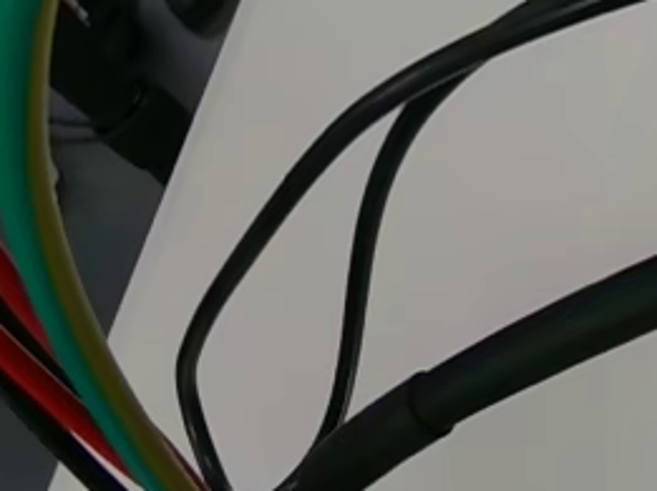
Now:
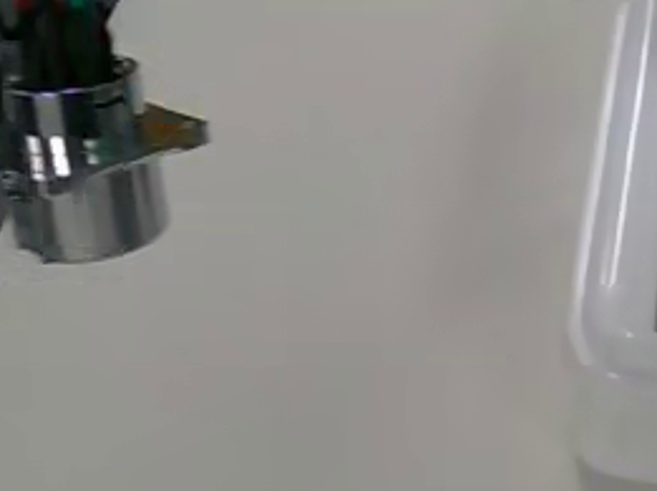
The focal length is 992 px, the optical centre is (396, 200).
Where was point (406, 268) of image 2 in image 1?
[634, 214]
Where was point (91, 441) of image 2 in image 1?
[272, 423]
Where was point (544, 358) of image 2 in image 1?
out of view
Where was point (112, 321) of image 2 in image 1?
[288, 278]
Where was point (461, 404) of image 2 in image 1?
out of view
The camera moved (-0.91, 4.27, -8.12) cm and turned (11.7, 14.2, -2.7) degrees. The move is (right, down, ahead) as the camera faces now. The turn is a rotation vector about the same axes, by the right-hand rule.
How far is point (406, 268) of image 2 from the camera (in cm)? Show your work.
Same point in image 1: (634, 214)
Lens distortion: small
Corrected for the turn = (634, 214) rotated by (-11.7, -14.2, 2.7) degrees = (380, 423)
Parallax in y = 423 - 268 = 155 px
Pixels from centre = 423 - 200 = 223 px
Depth = (focal length * move down - pixels from centre * move ahead) / parallax = (992 * 4.27 - 223 * (-8.12)) / 155 = (4235.84 - (-1810.76)) / 155 = 6046.6 / 155 = 39.0 cm
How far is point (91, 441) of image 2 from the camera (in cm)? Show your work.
Same point in image 1: (272, 423)
Lens distortion: small
Corrected for the turn = (272, 423) rotated by (-11.7, -14.2, 2.7) degrees = (-29, 661)
Parallax in y = 661 - 441 = 220 px
Pixels from centre = 661 - 200 = 461 px
Depth = (focal length * move down - pixels from centre * move ahead) / parallax = (992 * 4.27 - 461 * (-8.12)) / 220 = (4235.84 - (-3743.32)) / 220 = 7979.16 / 220 = 36.3 cm
